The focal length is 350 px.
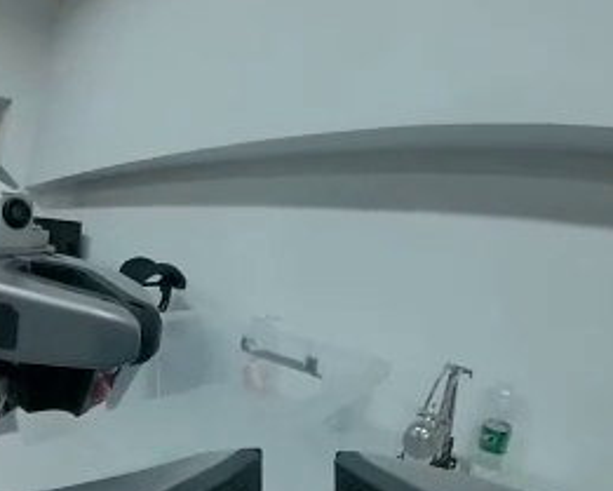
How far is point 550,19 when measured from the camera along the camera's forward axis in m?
0.58

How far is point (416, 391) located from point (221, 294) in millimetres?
714

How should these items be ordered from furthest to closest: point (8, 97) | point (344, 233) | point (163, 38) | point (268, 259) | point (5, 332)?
point (8, 97) → point (163, 38) → point (268, 259) → point (344, 233) → point (5, 332)

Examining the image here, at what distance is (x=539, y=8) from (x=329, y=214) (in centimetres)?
70.0

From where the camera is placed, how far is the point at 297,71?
911 mm

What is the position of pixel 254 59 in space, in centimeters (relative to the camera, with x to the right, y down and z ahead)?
(-14.9, -55.4, 100.3)

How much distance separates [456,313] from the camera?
2.565 feet

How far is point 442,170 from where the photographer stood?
82.9 cm

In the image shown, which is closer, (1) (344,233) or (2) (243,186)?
(1) (344,233)

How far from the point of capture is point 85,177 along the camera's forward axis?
66.98 inches

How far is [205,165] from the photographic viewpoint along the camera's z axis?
1.29 m

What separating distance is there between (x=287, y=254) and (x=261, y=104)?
0.44m

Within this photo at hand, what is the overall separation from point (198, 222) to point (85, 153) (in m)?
0.85

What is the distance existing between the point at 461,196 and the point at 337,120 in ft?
1.11

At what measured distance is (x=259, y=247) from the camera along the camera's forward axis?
1.12m

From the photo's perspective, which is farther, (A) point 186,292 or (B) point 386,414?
(A) point 186,292

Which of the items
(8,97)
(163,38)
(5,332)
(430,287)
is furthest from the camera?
(8,97)

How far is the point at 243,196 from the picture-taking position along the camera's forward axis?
118.0 cm

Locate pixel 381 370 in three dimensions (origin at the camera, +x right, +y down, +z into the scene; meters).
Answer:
(0.116, 0.188, 0.514)

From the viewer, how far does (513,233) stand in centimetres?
72.8

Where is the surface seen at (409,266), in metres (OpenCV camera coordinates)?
(0.254, 0.049, 0.856)

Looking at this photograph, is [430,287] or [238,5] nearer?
[430,287]

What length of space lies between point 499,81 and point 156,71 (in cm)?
122.7
